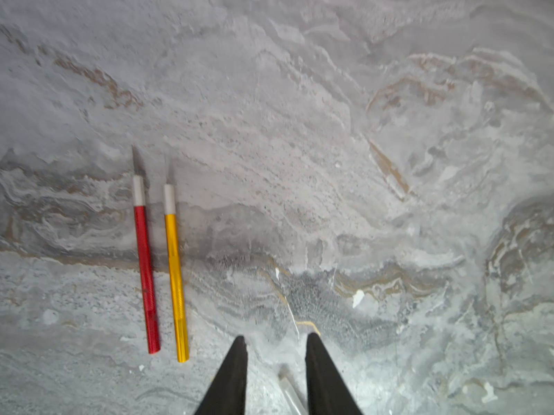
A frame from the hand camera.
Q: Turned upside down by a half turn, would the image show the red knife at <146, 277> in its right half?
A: Yes
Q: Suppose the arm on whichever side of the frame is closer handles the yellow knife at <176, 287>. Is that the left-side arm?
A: Yes
